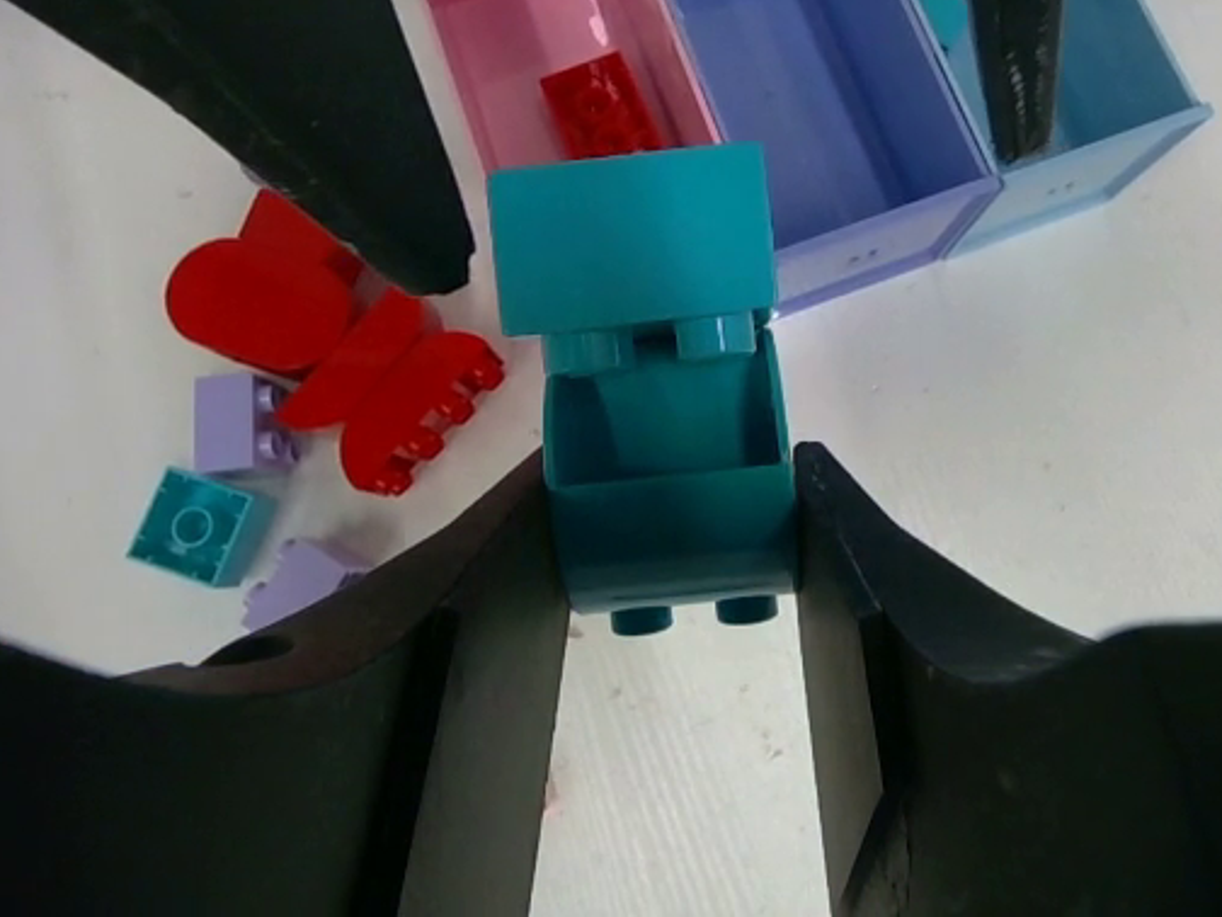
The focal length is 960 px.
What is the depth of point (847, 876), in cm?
8.4
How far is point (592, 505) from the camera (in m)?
0.12
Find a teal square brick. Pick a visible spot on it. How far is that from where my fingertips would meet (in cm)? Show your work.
Where the fingertips would meet: at (686, 465), depth ≈ 14.9 cm
Teal square brick: at (207, 527), depth ≈ 31.6 cm
Forward = object depth - fingertip depth = 31.6 - 14.9 = 16.7 cm
Right of the fingertips ≈ -16.5 cm
Down from the fingertips ≈ 4.2 cm
Straight-line distance = √(forward² + right² + down²) = √(16.7² + (-16.5)² + 4.2²) = 23.8 cm
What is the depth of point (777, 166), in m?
0.37
